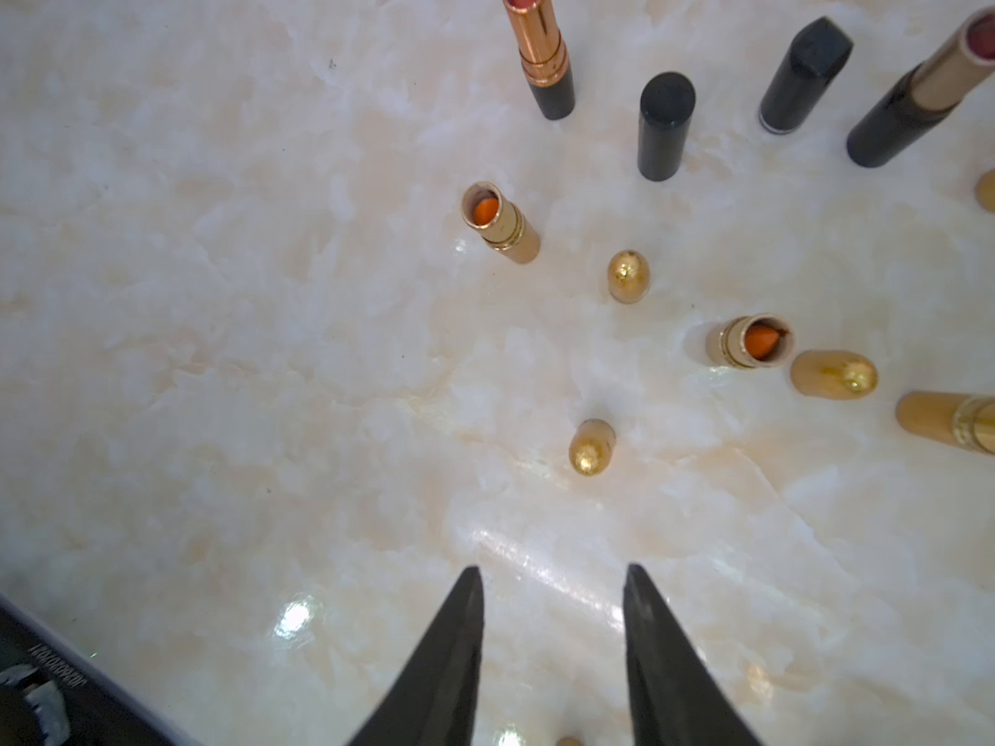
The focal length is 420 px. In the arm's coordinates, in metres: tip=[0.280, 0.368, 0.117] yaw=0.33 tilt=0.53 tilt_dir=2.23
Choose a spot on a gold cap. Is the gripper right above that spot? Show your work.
Gold cap: pixel (592, 444)
Where the gripper would land: (595, 482)
Offset right in the image: about 0.001 m
Offset up in the image: about 0.022 m
Image right, in the arm's axes = (cos(yaw), sin(yaw)) = (cos(0.33), sin(0.33)) = (0.946, 0.324)
Image up, in the arm's axes = (-sin(yaw), cos(yaw)) = (-0.324, 0.946)
Move = offset right * image right + offset up * image up = 0.001 * (0.946, 0.324) + 0.022 * (-0.324, 0.946) = (-0.006, 0.021) m
Target = tip + move = (0.280, 0.368) + (-0.006, 0.021) = (0.274, 0.389) m
Length of the move = sqrt((-0.006)^2 + 0.021^2) = 0.022 m
Lined up (within 0.02 m)? 0.022 >= 0.02, so no
